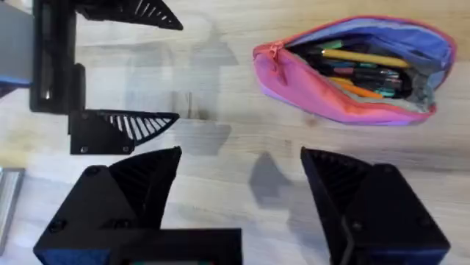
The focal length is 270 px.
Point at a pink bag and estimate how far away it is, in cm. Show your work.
Pixel: (322, 93)
Edges: (352, 123), (355, 16)
Apparent span = √((355 - 352)² + (123 - 16)²) = 107 px
Actual span ≈ 11.5 cm
Depth = focal length · actual span / apparent span = 270 · 11.5 / 107 = 29.0 cm
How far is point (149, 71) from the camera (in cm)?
48.6
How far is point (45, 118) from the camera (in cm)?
55.9
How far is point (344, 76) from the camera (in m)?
0.335
